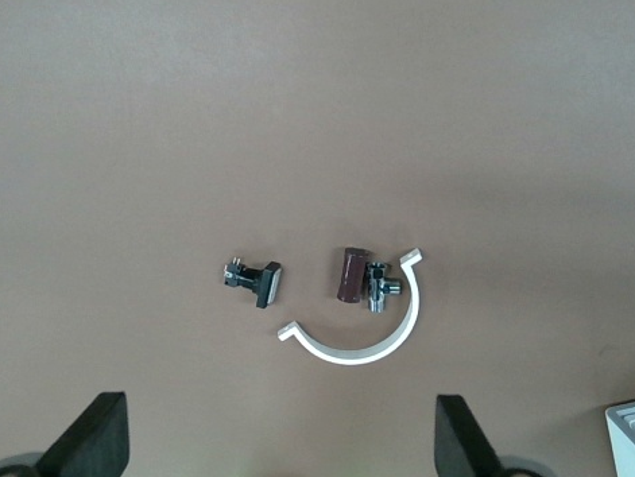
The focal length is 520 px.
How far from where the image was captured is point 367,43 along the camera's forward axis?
0.570 meters

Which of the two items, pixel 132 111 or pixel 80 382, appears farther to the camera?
pixel 80 382

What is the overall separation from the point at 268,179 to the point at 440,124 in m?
0.206

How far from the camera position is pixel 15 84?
592mm

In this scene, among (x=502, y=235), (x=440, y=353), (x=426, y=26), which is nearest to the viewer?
(x=426, y=26)

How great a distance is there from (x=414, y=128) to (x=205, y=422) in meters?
0.464

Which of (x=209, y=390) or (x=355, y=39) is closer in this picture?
(x=355, y=39)

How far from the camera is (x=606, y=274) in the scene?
0.629 m

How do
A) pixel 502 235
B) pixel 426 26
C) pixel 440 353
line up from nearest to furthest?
1. pixel 426 26
2. pixel 502 235
3. pixel 440 353

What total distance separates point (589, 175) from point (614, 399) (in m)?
0.295

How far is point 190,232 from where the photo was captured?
631 mm

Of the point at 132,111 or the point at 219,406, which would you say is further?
the point at 219,406

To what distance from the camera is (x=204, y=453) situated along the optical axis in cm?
71.0

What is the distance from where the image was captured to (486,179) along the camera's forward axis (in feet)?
1.981

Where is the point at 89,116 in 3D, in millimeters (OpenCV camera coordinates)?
(-264, -142, 599)

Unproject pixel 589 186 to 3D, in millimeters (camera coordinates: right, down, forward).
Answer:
(315, -60, 603)

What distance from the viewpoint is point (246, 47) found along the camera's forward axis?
57.4cm

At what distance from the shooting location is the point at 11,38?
1.897 feet

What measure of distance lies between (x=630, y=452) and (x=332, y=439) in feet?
1.170

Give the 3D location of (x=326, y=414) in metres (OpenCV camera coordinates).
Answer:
(0.012, 0.230, 0.689)

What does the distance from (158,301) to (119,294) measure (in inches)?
1.97

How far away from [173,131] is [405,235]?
11.71 inches

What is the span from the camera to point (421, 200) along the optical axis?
612 mm
